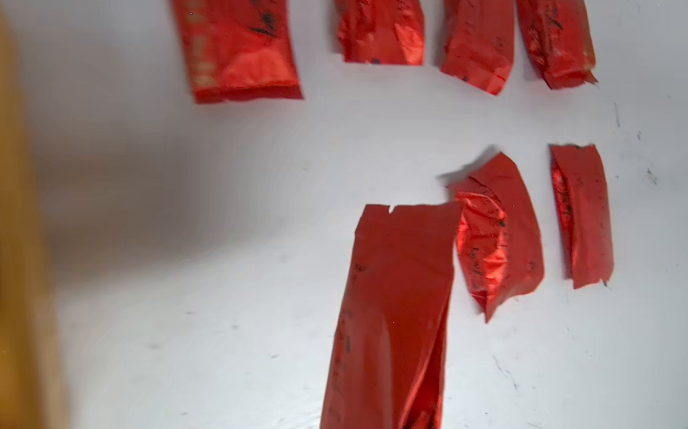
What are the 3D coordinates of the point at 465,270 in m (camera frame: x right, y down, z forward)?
(0.082, 0.035, 0.246)

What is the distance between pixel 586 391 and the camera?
0.277 m

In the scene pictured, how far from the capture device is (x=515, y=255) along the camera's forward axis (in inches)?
9.23

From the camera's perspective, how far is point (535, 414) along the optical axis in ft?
0.850

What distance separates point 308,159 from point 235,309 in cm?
8.6

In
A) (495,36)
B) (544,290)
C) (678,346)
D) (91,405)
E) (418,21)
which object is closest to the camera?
(91,405)

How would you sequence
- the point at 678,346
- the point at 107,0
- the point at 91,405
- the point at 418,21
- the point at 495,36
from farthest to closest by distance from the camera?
the point at 678,346, the point at 495,36, the point at 418,21, the point at 107,0, the point at 91,405

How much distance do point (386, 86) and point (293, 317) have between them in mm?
144

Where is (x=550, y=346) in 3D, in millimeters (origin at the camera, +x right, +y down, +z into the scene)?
(157, 95, 269)

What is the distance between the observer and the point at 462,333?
24.7cm

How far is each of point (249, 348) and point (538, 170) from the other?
0.775ft

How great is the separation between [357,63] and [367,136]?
4.2 centimetres

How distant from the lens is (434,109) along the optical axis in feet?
0.843

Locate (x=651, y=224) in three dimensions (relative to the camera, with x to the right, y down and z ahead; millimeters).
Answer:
(288, 8, 322)

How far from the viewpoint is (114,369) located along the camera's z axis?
0.614ft

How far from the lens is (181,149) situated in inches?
8.10

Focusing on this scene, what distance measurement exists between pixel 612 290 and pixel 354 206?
0.241m

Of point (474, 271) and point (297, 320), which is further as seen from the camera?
point (474, 271)

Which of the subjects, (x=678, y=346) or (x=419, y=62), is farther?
(x=678, y=346)

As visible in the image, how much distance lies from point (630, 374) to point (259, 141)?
0.344m

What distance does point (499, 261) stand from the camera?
0.761 ft

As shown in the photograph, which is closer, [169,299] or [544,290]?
[169,299]

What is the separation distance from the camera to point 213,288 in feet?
0.665
